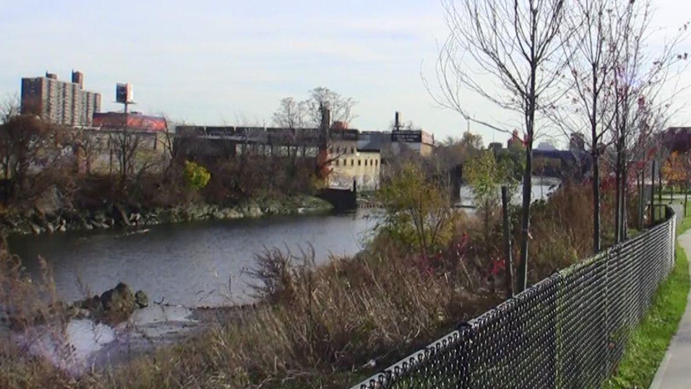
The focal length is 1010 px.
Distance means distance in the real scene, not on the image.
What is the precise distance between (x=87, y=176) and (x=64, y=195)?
4398 mm

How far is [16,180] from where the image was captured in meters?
48.5

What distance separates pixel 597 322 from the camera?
8168 mm

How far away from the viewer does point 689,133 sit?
2451 inches

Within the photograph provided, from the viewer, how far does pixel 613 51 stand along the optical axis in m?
13.5

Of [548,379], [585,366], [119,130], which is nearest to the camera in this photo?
[548,379]

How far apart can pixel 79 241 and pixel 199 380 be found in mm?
38640

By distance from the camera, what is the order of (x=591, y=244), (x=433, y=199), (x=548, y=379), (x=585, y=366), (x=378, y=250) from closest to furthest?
(x=548, y=379)
(x=585, y=366)
(x=591, y=244)
(x=378, y=250)
(x=433, y=199)

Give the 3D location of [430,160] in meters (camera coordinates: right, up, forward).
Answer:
(3.07, 1.21, 36.34)

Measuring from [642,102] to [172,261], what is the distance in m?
24.1

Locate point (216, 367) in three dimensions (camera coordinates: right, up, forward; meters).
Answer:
(-1.22, -1.64, 9.66)

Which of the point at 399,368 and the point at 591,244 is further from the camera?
the point at 591,244

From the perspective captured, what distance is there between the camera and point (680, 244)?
2791 centimetres

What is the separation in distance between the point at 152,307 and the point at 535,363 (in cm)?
1901

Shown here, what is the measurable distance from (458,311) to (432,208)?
44.9 ft

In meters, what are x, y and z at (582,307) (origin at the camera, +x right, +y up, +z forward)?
(1.77, -0.84, 7.36)

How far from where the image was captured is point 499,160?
2959 cm

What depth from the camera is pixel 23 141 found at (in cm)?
4626

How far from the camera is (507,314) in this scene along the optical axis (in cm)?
508

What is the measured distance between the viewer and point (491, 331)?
481 centimetres

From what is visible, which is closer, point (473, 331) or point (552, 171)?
point (473, 331)

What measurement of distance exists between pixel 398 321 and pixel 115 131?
6310 cm

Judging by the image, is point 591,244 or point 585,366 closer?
point 585,366
